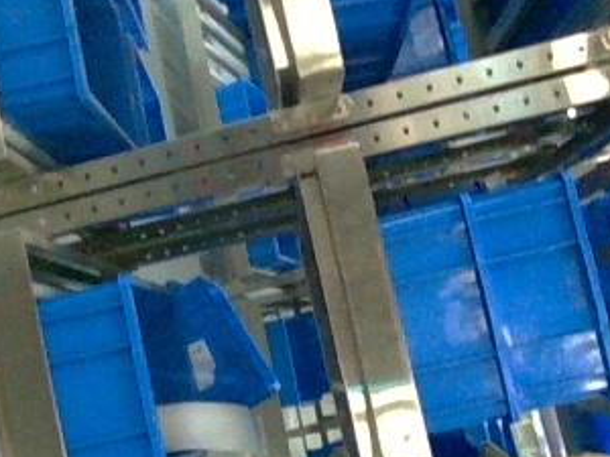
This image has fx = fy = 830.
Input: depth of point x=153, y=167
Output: about 1.390 meters
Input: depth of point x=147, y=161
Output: about 1.383 meters
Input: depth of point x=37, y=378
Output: about 1.247 meters
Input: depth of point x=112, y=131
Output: about 1.488 meters
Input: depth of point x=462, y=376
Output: about 1.190 meters
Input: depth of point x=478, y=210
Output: about 1.220 meters
